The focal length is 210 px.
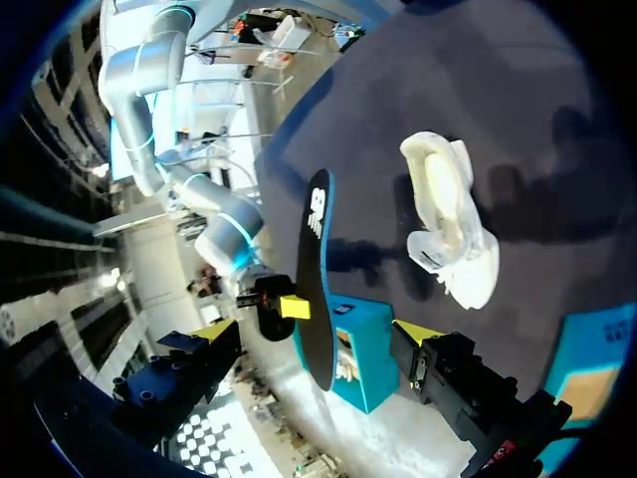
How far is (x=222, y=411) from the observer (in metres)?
5.222

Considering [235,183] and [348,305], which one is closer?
[348,305]

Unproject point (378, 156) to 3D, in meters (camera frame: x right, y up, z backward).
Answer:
(0.132, 0.186, -0.411)

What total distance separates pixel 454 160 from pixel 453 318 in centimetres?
30.0

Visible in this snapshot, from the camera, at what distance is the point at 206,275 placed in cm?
383.7

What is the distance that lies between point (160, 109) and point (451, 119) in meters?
2.113

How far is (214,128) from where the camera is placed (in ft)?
10.762

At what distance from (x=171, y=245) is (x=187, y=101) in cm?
510.7

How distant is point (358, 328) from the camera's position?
419 millimetres

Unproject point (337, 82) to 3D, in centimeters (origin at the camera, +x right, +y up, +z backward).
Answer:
(5.4, 41.9, -42.6)

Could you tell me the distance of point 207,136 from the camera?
3.043 metres

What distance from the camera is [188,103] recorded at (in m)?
2.312

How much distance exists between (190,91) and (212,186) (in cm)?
317.1

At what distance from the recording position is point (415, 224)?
1.254ft

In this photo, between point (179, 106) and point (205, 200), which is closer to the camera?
point (205, 200)

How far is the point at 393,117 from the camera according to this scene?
348 mm

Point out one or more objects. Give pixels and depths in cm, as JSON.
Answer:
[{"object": "insole", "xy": [317, 280], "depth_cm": 21.5}]

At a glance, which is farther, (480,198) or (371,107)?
(371,107)
